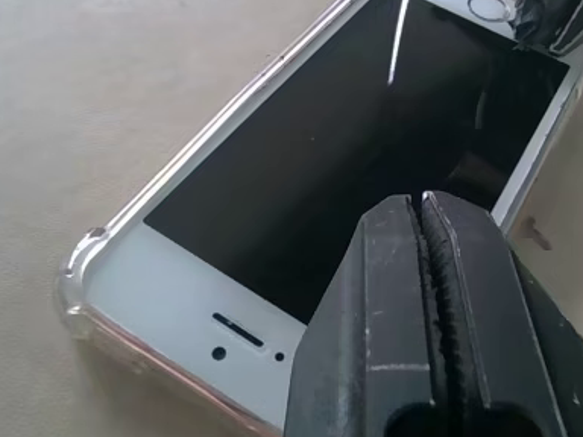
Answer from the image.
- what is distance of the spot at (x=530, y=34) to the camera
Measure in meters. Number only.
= 0.125
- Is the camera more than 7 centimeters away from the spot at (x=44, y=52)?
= Yes
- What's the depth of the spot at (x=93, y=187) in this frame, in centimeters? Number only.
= 12.4
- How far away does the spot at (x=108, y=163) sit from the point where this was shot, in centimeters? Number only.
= 12.6
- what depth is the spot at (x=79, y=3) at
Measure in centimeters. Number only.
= 15.0
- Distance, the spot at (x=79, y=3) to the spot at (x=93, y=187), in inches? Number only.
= 2.2
